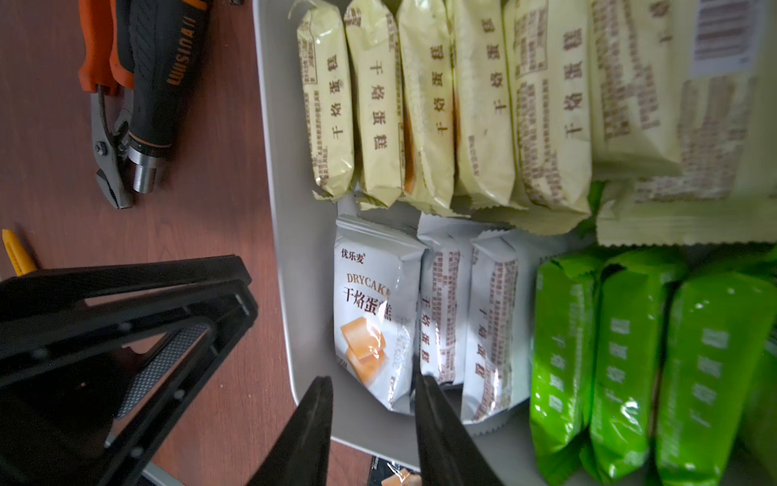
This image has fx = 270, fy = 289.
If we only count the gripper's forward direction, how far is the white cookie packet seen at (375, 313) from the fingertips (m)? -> 0.034m forward.
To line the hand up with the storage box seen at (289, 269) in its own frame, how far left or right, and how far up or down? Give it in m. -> Move the gripper 0.041m left and 0.022m up.
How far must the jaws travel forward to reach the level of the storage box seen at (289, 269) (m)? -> Close to 0.041m.
